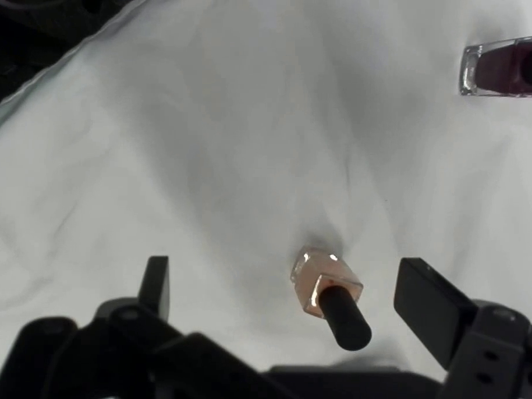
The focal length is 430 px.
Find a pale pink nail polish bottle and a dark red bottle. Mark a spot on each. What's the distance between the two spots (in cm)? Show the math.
Pale pink nail polish bottle: at (327, 279), depth ≈ 24.3 cm
Dark red bottle: at (504, 69), depth ≈ 21.4 cm
Offset in the image plane ≈ 13.6 cm
Depth offset = 24.3 − 21.4 = 2.9 cm
Distance = √(offset in the image plane² + depth offset²) = √(13.6² + 2.9²) = 13.9 cm
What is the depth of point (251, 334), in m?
0.296
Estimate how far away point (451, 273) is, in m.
0.278
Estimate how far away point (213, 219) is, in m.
0.272
